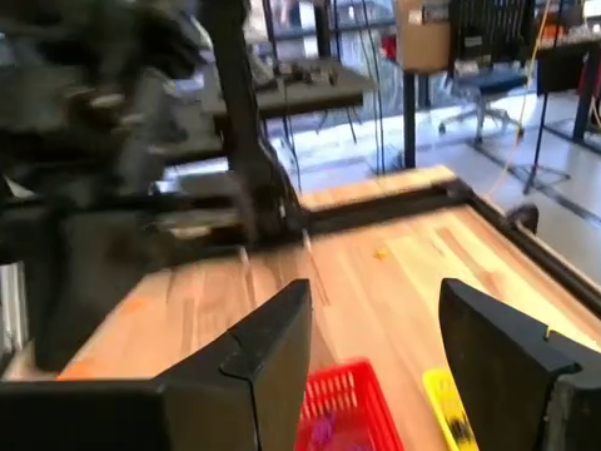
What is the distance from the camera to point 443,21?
2.056 m

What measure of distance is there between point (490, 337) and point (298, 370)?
39 millimetres

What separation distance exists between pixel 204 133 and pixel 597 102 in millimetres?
3323

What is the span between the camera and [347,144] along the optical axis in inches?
132.34

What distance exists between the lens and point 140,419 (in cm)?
3.7

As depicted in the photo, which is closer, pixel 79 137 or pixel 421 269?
pixel 79 137

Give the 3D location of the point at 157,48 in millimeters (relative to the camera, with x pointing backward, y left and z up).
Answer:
(-287, 97, 121)

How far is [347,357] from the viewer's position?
1.572 feet

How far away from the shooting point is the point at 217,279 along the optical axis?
651 mm

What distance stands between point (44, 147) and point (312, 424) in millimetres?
332

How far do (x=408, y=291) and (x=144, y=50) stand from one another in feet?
1.427

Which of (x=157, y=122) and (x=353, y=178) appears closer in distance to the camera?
(x=157, y=122)

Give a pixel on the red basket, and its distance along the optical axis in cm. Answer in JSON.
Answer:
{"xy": [336, 401], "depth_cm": 40.9}

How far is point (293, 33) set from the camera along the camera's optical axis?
3153mm

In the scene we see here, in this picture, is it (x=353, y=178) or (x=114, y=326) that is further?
(x=353, y=178)

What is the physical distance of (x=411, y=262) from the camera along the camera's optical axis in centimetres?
61.5

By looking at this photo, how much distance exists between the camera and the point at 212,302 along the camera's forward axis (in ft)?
1.993

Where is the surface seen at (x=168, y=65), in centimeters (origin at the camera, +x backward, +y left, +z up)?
(-30.1, 9.4, 11.4)
